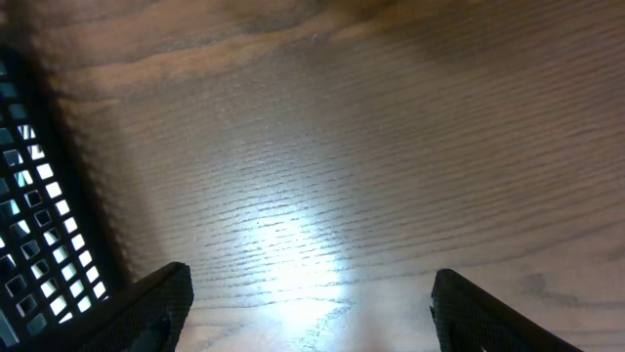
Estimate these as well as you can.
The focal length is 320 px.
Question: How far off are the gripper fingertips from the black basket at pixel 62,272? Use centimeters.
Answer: 17.4 centimeters

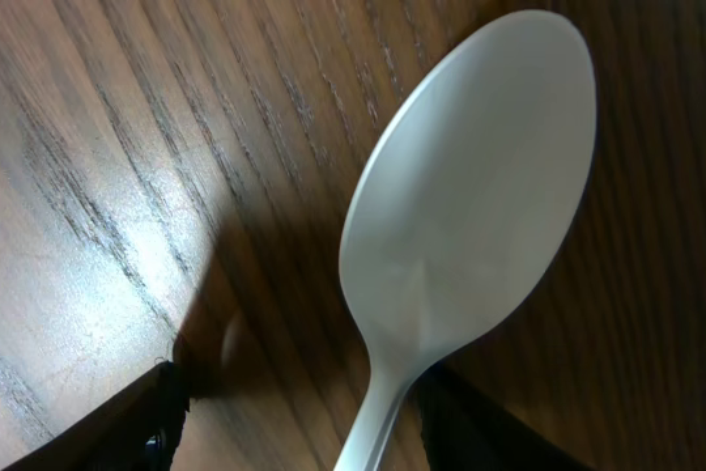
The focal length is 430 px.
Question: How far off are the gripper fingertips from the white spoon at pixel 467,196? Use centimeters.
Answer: 5.5 centimeters

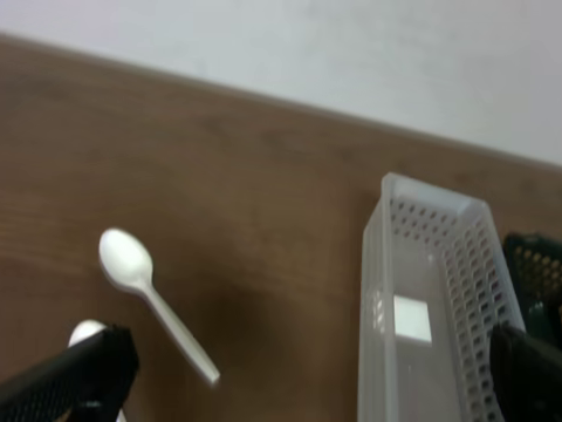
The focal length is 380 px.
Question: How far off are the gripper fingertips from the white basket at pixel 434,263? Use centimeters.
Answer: 39.9 centimeters

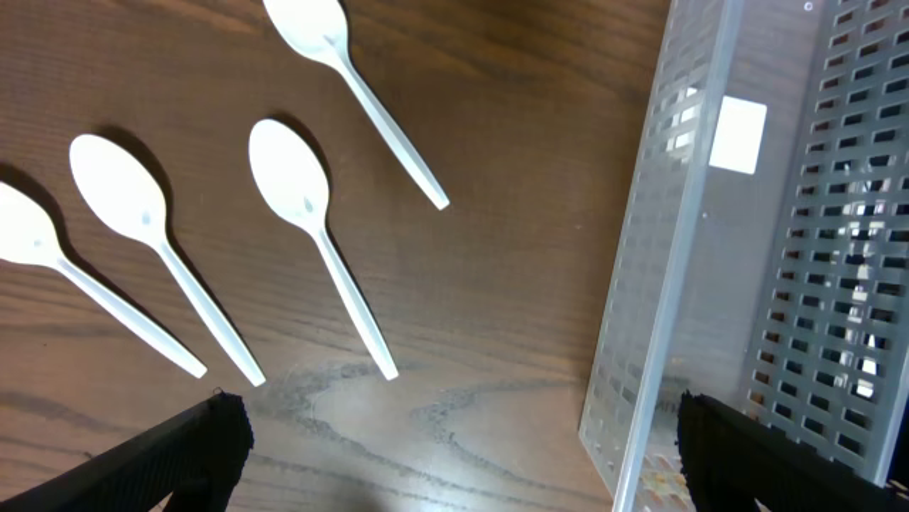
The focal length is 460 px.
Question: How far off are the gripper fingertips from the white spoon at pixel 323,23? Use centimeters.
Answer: 24.6 centimeters

